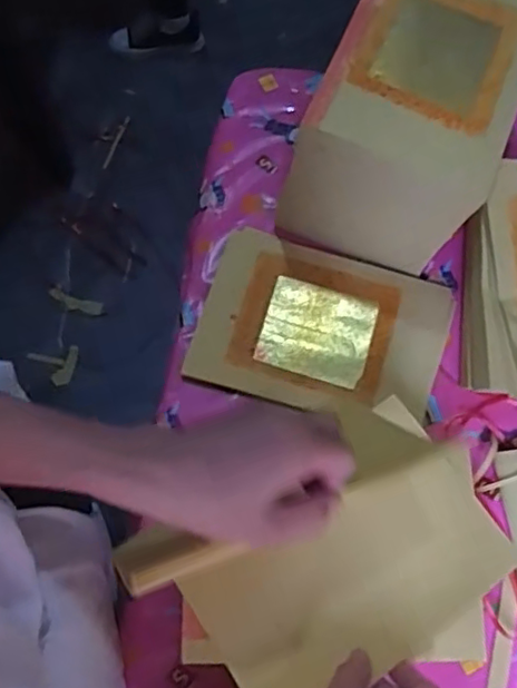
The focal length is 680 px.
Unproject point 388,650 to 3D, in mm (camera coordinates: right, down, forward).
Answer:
(95, 224, 510)

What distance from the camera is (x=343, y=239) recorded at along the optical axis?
25.98 inches

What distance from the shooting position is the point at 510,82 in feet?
1.78

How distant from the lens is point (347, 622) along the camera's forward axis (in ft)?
1.71

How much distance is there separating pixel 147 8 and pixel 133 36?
11.6 centimetres

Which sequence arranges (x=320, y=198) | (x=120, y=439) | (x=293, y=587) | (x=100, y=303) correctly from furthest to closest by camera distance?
1. (x=100, y=303)
2. (x=320, y=198)
3. (x=293, y=587)
4. (x=120, y=439)

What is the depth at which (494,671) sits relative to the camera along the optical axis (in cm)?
58.1

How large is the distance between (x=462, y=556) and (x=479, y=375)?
6.00 inches

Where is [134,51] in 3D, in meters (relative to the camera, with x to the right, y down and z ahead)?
(-0.293, -0.689, 1.558)

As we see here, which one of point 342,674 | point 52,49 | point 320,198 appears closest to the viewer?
point 342,674

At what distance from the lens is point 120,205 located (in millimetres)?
1528

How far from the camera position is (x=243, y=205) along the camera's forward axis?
70.5 centimetres

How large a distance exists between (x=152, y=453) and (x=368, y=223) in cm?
34.0

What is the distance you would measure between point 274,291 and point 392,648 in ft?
1.08

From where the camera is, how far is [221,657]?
0.52 meters

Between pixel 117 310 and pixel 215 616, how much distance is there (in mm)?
1022

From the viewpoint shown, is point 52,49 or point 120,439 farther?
point 52,49

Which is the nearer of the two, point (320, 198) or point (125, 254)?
point (320, 198)

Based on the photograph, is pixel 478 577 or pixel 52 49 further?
pixel 52 49

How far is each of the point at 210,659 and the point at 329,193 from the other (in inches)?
15.40

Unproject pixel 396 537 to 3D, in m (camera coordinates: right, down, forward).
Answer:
(0.107, 0.150, 0.536)

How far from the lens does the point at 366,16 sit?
55.3cm

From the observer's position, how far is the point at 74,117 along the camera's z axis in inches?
63.20
